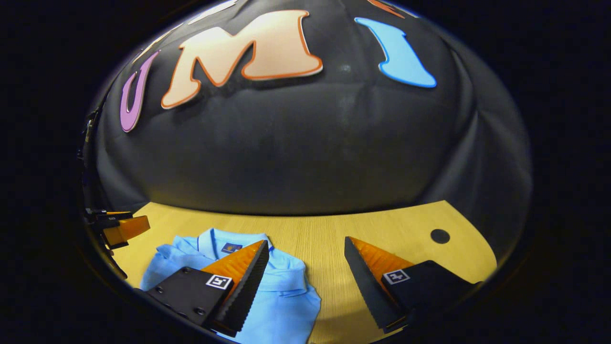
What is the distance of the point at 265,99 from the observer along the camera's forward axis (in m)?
0.240

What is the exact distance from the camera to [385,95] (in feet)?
0.781

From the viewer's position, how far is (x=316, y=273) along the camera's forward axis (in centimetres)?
20.8

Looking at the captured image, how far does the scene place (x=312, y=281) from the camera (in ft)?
0.632

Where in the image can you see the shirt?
(282, 306)

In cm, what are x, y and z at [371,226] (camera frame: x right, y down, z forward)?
(15.2, 13.1, 31.1)

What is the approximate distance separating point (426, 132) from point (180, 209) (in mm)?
764

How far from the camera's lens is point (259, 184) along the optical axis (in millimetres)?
331

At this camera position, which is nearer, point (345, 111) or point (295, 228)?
point (345, 111)

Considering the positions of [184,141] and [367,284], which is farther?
[184,141]

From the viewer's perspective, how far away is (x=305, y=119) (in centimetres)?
26.4

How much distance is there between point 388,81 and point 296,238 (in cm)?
42.2

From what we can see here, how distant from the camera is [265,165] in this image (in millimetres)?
307

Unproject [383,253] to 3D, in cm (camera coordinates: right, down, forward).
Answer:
(6.4, 7.3, 9.9)

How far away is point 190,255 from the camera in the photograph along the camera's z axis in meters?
0.200

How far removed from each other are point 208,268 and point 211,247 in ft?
0.757

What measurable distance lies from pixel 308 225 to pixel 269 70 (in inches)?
14.83
